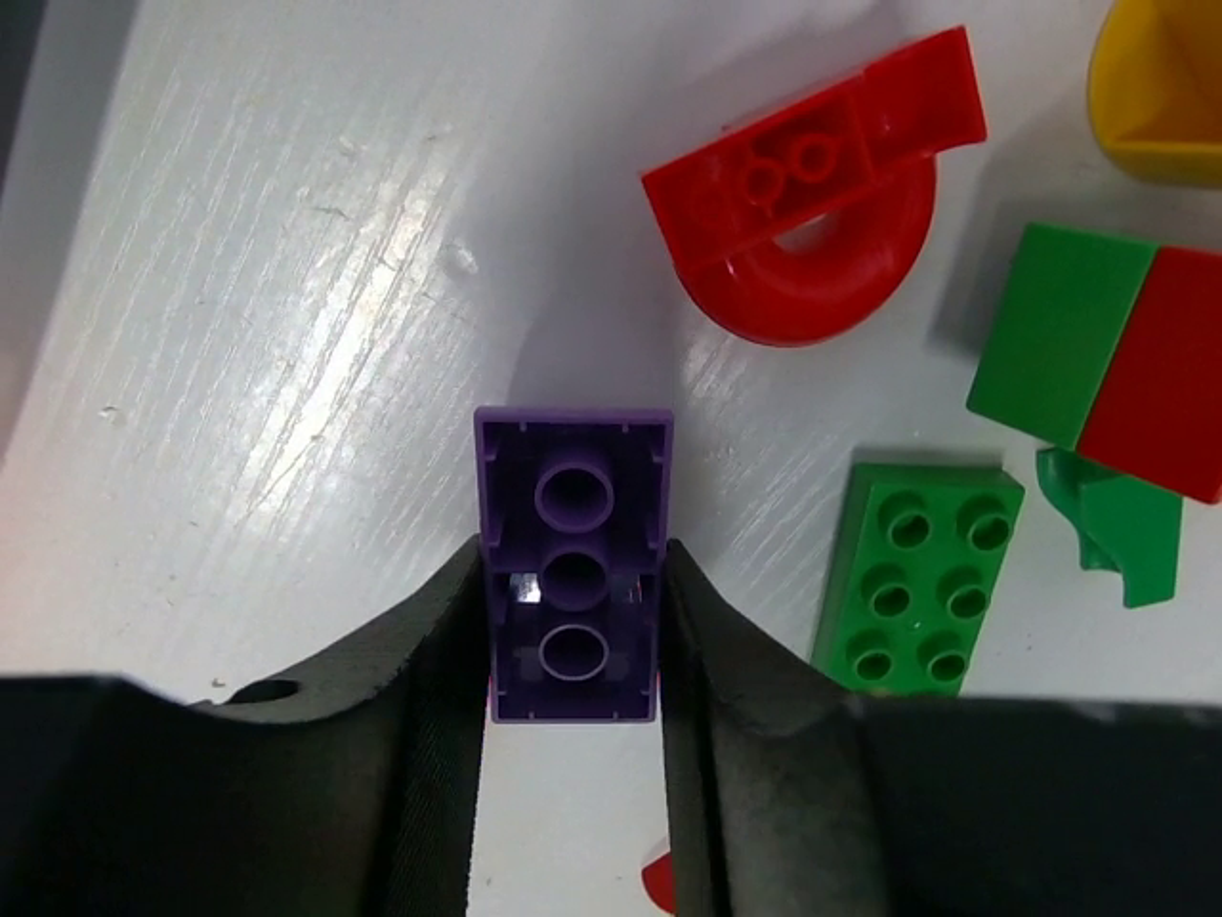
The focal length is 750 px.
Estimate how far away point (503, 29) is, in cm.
11.4
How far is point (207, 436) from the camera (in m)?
0.140
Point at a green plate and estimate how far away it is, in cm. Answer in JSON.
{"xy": [921, 574], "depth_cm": 14.9}
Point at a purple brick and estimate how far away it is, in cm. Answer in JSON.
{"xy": [573, 459], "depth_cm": 11.7}
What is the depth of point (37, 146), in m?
0.118
